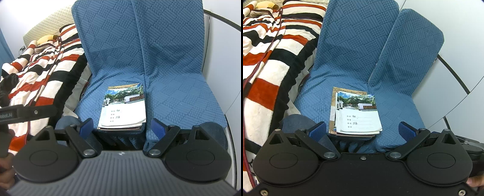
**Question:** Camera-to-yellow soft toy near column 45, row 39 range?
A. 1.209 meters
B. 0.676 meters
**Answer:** A.

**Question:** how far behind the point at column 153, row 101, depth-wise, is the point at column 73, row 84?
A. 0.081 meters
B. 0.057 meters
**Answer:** A.

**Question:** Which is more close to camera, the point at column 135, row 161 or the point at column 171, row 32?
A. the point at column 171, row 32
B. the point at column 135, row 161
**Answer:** B.

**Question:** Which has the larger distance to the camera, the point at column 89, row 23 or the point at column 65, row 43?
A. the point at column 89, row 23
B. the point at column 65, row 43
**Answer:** B.

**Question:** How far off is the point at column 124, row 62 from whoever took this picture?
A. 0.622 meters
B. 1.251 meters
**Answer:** A.

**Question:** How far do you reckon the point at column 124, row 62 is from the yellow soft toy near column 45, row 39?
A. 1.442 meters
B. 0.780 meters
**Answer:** A.

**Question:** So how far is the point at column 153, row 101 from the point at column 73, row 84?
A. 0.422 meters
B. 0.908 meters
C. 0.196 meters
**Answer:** A.

